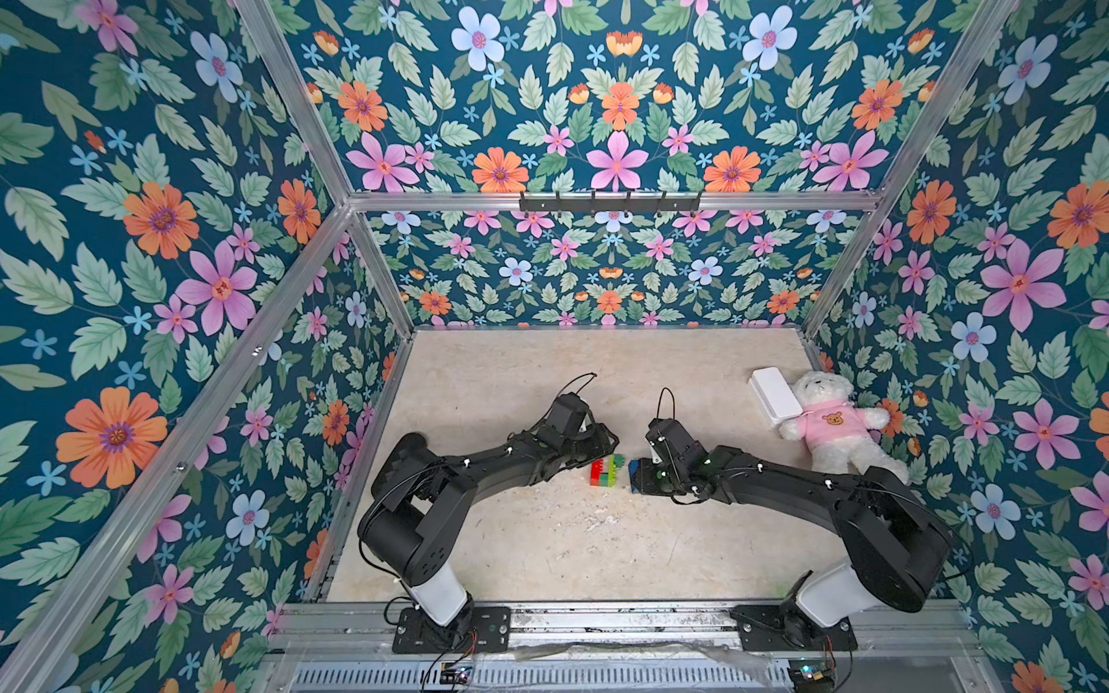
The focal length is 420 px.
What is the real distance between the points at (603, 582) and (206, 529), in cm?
64.6
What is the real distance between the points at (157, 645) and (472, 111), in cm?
96.0
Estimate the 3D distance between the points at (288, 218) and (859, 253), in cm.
125.4
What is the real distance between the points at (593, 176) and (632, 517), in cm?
73.3
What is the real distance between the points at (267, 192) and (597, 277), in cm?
71.1
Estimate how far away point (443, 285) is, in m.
1.145
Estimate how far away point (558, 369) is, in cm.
114.0
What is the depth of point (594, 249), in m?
1.076
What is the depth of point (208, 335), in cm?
63.3
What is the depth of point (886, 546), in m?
0.443
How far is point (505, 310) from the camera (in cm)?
121.5
